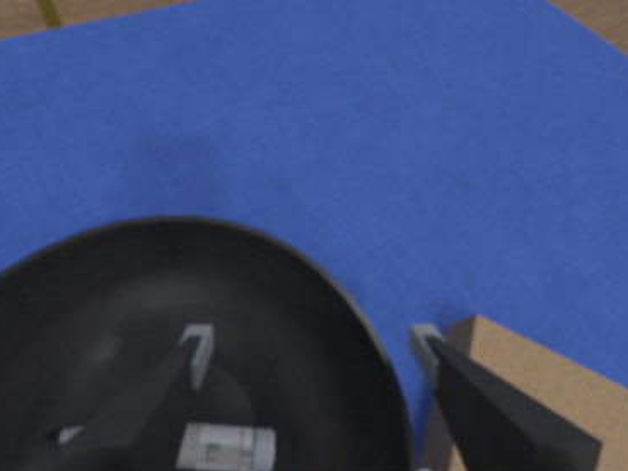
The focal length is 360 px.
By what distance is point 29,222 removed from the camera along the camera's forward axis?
0.19 metres

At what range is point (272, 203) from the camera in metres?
0.24

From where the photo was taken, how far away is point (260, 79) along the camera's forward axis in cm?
28.8

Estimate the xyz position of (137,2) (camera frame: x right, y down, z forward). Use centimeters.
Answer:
(-86.8, -114.0, 163.7)

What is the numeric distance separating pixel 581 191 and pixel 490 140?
8.2cm

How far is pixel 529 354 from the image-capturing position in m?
0.20

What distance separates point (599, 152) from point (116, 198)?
40.5 cm

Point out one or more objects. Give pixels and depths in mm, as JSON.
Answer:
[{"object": "bowl", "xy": [94, 340], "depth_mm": 165}, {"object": "marker", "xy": [215, 447], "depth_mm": 149}]

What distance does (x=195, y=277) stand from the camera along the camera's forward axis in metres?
0.18

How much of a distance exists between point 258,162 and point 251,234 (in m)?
0.10

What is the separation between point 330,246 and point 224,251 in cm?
7.9

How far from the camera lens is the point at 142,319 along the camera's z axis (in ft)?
0.57

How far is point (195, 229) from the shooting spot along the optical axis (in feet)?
0.53

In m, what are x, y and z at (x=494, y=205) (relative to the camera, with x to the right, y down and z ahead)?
(0.135, -0.023, 0.280)

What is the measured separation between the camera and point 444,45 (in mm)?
370
